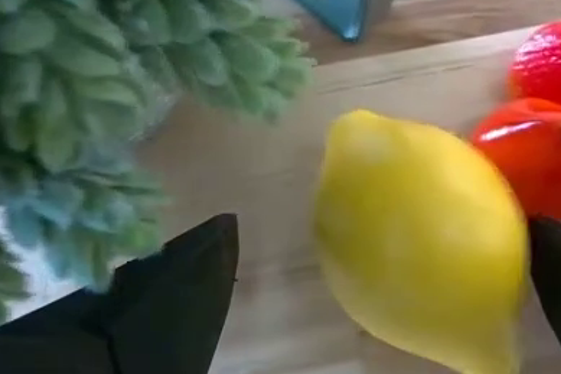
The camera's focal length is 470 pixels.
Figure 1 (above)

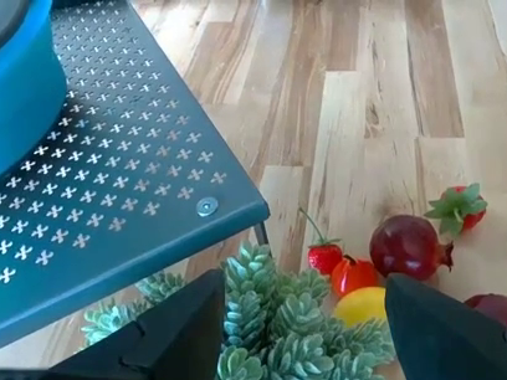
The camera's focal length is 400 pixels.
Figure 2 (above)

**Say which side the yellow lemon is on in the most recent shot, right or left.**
right

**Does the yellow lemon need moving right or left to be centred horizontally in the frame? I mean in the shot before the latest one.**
left

